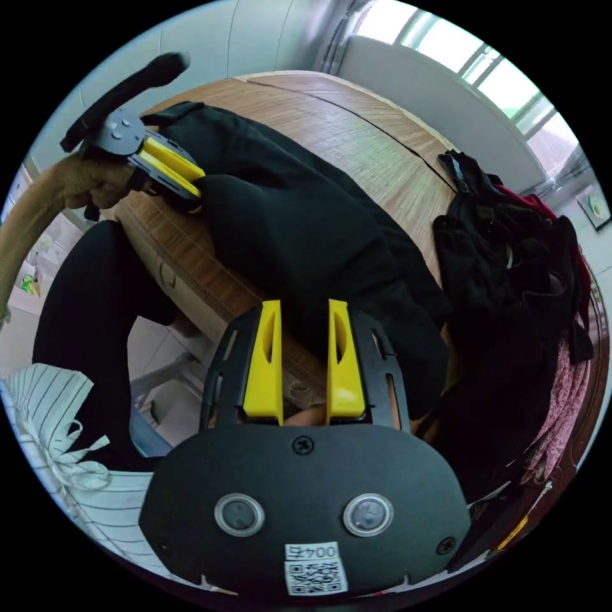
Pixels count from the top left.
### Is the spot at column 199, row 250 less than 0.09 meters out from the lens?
Nope

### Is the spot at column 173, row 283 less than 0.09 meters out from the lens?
Nope

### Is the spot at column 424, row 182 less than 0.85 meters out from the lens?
Yep

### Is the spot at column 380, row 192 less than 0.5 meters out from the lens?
Yep

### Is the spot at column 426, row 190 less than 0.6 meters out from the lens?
Yep

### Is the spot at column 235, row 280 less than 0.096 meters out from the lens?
Nope

